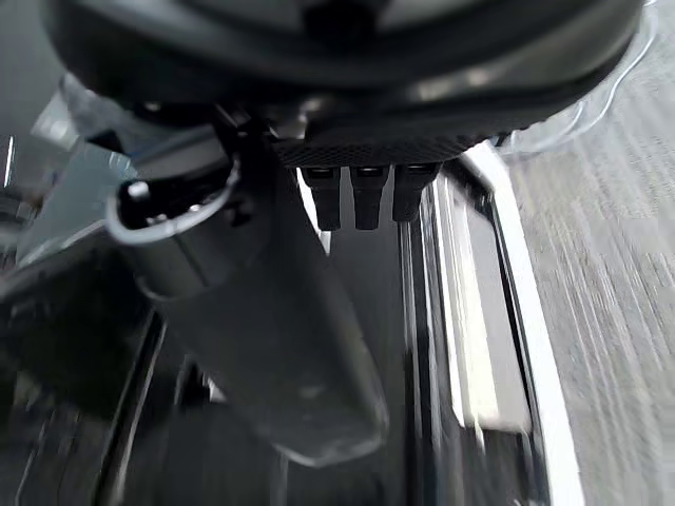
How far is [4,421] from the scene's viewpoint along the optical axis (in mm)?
132

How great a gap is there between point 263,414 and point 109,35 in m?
0.082

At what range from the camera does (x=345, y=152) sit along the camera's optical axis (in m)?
0.079

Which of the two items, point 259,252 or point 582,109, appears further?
point 582,109

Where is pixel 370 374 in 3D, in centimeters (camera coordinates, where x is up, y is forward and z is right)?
(-3.7, 10.0, 0.9)

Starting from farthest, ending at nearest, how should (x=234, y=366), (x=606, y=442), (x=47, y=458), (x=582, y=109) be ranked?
1. (x=582, y=109)
2. (x=606, y=442)
3. (x=47, y=458)
4. (x=234, y=366)

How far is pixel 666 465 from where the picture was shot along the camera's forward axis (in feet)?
1.352

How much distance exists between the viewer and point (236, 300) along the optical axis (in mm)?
60

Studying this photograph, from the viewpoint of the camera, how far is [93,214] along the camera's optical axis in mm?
195

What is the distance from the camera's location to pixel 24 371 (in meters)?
0.146

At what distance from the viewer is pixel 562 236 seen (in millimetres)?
633

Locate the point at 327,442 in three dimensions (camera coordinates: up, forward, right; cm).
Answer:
(-5.5, 9.4, -0.4)

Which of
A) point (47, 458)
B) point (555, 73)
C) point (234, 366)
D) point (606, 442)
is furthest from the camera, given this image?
point (606, 442)

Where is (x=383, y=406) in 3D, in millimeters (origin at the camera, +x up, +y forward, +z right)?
(-50, 106, 14)

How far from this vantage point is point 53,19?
0.042 metres

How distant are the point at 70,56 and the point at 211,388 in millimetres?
168

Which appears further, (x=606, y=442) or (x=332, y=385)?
(x=606, y=442)

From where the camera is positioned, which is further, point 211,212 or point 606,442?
point 606,442

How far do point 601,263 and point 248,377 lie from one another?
69.6 cm

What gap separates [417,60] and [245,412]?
0.081 m

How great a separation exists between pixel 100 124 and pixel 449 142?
0.066m

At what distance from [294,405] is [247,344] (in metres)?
0.026

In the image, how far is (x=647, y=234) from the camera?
0.534 m
